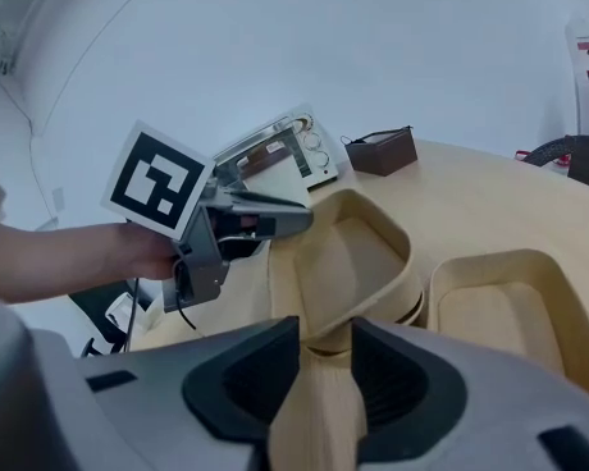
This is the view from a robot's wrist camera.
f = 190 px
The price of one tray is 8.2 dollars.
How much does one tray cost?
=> One tray costs 8.2 dollars.
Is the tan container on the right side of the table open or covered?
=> It is open, with no lid on it.
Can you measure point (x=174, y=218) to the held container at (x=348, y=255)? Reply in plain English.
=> approx 16.3 cm
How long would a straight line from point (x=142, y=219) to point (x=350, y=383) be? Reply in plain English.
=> The distance is about 21.1 cm.
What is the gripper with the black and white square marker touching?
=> It is gripping the edge of a tan tray-like container.
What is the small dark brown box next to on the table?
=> The toaster oven
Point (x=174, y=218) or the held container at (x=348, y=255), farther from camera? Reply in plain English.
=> The held container at (x=348, y=255) is more distant.
